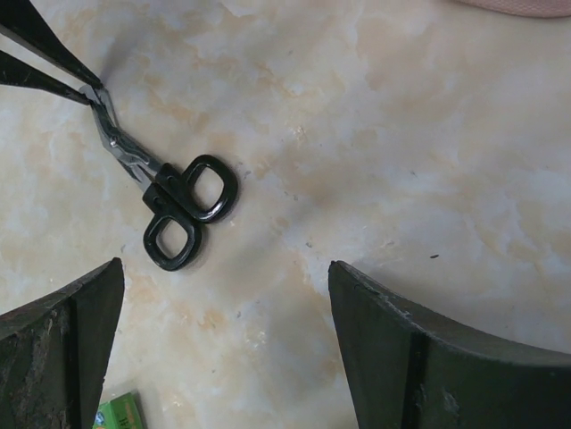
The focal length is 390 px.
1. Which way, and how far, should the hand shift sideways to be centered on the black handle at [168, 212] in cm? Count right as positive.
-3.1
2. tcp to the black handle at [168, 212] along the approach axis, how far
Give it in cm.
5.2
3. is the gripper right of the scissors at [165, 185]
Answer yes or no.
yes
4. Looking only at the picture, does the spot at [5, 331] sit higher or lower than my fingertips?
lower
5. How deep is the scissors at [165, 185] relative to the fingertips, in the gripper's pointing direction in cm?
6.4
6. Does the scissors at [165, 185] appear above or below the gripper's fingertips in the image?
above
